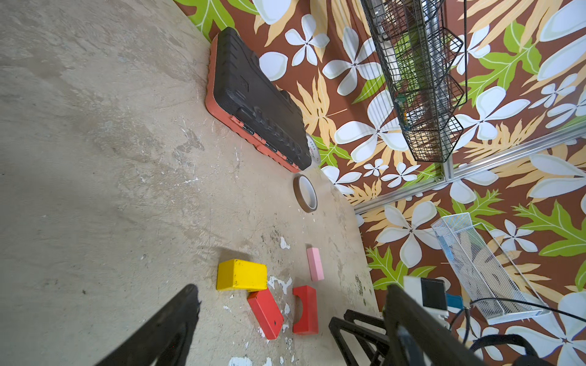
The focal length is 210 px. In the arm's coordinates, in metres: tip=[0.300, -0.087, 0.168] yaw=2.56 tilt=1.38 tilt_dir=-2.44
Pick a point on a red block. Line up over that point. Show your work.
Red block: at (261, 300)
Going straight down, the gripper lands at: (121, 339)
Error right in the image ≈ 0.137 m
Error up in the image ≈ 0.052 m
Image right, in the arm's axes = (cos(yaw), sin(yaw)) = (cos(2.56), sin(2.56)) = (-0.836, 0.549)
Image up, in the arm's axes = (-sin(yaw), cos(yaw)) = (-0.549, -0.836)
Move = error right × image right + error up × image up = 0.137 × (-0.836, 0.549) + 0.052 × (-0.549, -0.836) = (-0.143, 0.032) m
New position = tip + move = (0.300, -0.087) + (-0.143, 0.032) = (0.157, -0.055) m
Length of the move = √((-0.143)² + 0.032²) = 0.147 m
Already lined up (within 0.02 m)? 0.147 ≥ 0.02, so no
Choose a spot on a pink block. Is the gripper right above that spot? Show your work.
Pink block: at (316, 271)
Going straight down, the gripper lands at: (121, 339)
Error right in the image ≈ 0.291 m
Error up in the image ≈ 0.135 m
Image right, in the arm's axes = (cos(yaw), sin(yaw)) = (cos(2.56), sin(2.56)) = (-0.836, 0.549)
Image up, in the arm's axes = (-sin(yaw), cos(yaw)) = (-0.549, -0.836)
Move = error right × image right + error up × image up = 0.291 × (-0.836, 0.549) + 0.135 × (-0.549, -0.836) = (-0.317, 0.047) m
New position = tip + move = (0.300, -0.087) + (-0.317, 0.047) = (-0.017, -0.040) m
Length of the move = √((-0.317)² + 0.047²) = 0.320 m
Lined up (within 0.02 m)? 0.320 ≥ 0.02, so no
